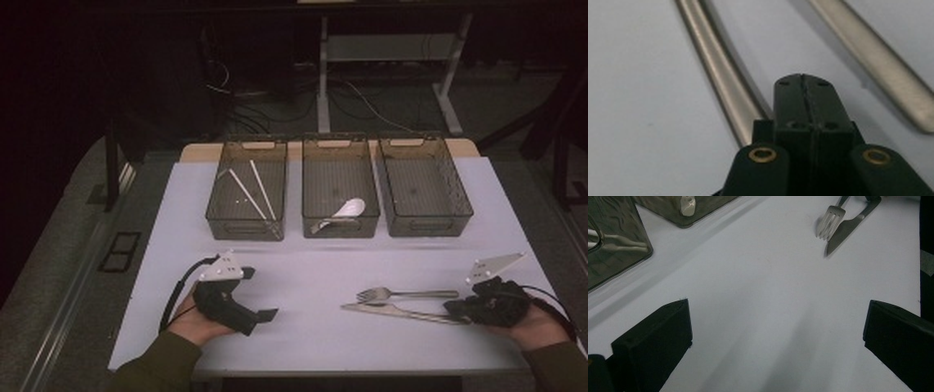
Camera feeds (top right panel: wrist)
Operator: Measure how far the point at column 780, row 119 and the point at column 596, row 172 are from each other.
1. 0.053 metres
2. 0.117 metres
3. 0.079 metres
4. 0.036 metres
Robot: 3
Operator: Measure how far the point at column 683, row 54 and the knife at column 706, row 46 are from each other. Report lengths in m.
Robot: 0.009 metres
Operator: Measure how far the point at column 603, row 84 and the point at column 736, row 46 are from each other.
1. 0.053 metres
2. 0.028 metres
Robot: 1
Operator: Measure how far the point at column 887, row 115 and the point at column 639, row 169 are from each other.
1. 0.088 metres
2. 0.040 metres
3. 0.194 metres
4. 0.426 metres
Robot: 1
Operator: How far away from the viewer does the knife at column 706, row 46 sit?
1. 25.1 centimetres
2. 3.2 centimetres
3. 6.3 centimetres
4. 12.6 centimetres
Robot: 4
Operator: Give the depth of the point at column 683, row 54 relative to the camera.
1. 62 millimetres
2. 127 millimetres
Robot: 2
